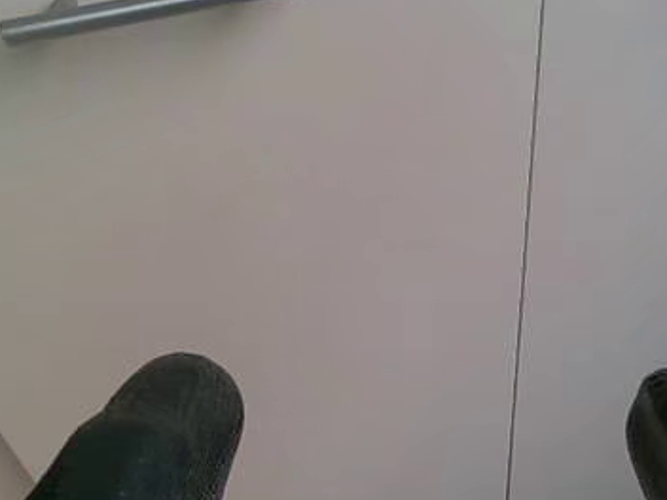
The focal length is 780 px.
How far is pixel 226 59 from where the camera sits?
40.6 cm

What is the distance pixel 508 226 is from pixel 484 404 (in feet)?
0.636

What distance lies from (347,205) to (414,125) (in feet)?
0.215

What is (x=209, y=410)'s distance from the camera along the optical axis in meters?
0.091

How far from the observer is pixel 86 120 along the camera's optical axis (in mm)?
411

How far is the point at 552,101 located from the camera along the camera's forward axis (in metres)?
0.469

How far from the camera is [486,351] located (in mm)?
605

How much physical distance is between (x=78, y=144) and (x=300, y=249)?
0.150 metres

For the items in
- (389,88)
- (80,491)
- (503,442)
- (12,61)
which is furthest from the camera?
(503,442)

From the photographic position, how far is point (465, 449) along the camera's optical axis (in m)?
0.691

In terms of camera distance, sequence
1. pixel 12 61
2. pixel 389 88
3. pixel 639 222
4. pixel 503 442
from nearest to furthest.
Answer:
pixel 12 61 → pixel 389 88 → pixel 639 222 → pixel 503 442

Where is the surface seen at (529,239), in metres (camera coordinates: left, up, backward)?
(-0.138, 0.007, -0.539)

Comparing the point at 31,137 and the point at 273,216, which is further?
the point at 273,216

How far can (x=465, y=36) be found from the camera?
1.411ft

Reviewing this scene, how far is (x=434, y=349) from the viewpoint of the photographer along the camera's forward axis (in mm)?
593

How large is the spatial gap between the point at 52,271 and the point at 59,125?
0.344ft

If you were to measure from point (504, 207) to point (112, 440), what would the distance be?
466mm

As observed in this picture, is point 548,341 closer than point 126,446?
No

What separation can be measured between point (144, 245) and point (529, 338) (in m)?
0.308

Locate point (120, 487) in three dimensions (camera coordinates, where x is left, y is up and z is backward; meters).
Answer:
(0.018, -0.021, -0.067)

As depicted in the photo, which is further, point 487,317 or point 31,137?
point 487,317

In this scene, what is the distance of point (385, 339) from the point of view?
0.574m

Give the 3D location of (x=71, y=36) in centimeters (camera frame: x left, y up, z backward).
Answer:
(12.3, 10.0, -38.0)
